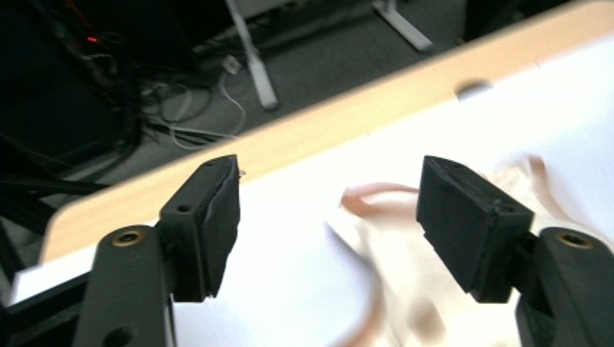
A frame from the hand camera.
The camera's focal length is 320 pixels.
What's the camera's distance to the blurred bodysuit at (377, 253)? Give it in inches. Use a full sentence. In this image, the depth of the blurred bodysuit at (377, 253) is roughly 10.3 in.
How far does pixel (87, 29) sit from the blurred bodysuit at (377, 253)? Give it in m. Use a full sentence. The blurred bodysuit at (377, 253) and pixel (87, 29) sit about 1.715 m from each other.
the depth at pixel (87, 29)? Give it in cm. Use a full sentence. In this image, the depth of pixel (87, 29) is roughly 141.0 cm.
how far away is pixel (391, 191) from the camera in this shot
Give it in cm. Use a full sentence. Pixel (391, 191) appears at a camera distance of 29.3 cm.
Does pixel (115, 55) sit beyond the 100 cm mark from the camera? yes
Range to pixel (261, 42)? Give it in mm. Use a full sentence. Looking through the camera, pixel (261, 42) is about 1700 mm away.
